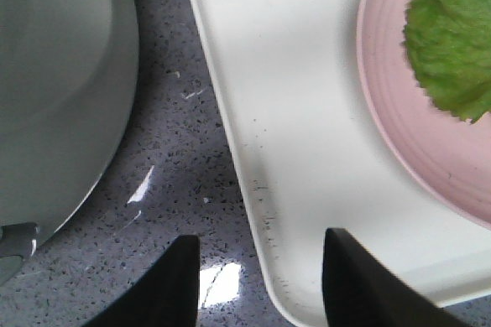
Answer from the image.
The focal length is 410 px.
### How far apart are the fingertips and the pink plate @ (467, 163)? Round it.
16 cm.

### Can you tell me the distance from the gripper's fingers to the cream-white rectangular plastic tray @ (316, 166)? Round it.
12 cm.

